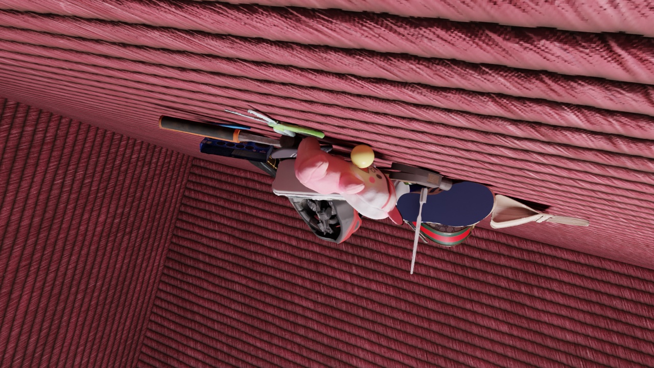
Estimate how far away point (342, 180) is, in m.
0.81
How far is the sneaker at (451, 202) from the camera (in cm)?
100.1
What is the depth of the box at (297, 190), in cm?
96.9
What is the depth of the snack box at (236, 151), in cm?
105.1
